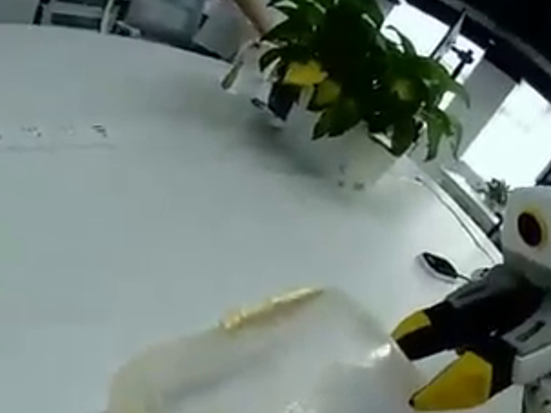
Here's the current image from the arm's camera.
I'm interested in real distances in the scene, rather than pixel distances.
[request] What's the distance between the point at (393,281) and the point at (244,228)?
[reply] 23.0 cm
[request] What's the depth of the point at (426,322) in this frame?
[reply] 24.6 cm
[request] How far does the potted plant located at (355,44) lie from the point of view of this shot?
[reply] 56.3 cm
